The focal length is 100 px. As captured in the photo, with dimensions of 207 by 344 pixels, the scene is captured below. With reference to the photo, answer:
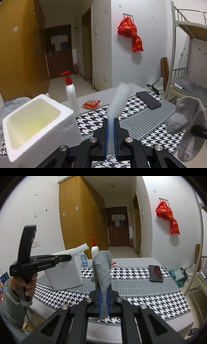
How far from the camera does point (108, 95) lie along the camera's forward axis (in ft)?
1.86

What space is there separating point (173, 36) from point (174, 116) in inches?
55.55

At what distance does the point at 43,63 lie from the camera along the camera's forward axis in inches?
100.30

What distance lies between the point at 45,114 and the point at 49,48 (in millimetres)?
3717

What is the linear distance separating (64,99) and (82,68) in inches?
56.19

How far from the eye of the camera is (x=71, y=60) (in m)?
3.67

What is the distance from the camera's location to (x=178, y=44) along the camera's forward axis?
164.3 cm

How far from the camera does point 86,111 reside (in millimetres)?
439

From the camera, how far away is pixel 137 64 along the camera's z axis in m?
1.69

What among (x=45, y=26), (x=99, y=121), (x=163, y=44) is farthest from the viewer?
(x=45, y=26)

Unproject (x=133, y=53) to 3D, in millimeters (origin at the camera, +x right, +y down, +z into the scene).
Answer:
(507, -535, 1566)

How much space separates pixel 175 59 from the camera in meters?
1.84

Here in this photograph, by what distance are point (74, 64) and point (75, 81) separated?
3.396ft

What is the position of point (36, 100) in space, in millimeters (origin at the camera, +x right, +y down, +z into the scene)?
(-213, 45, 247)

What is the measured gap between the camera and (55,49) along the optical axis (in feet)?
10.64

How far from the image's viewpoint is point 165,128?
0.29 m

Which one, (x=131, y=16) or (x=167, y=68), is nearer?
(x=131, y=16)

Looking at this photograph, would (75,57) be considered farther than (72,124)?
Yes

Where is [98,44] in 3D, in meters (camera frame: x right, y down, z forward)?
(-0.091, -0.737, 1.726)

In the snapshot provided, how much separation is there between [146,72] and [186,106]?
6.246 feet

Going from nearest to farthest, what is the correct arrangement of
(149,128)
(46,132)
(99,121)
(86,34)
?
1. (46,132)
2. (149,128)
3. (99,121)
4. (86,34)

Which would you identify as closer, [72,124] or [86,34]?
[72,124]

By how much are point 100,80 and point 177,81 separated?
4.830 ft
